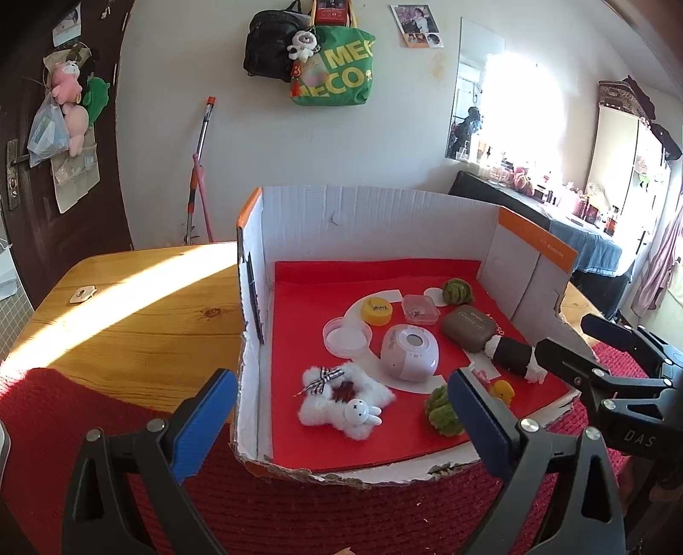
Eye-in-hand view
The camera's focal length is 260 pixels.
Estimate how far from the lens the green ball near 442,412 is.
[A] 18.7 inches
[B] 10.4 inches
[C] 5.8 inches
C
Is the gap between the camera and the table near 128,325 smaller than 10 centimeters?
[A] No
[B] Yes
A
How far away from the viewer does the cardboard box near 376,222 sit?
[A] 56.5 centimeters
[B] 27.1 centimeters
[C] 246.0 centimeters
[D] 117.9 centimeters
B
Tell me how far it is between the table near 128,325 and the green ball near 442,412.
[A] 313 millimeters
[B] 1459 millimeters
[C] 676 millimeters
A
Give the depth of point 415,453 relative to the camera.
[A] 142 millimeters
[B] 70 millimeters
A
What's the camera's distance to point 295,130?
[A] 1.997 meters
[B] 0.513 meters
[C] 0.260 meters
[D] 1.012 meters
D
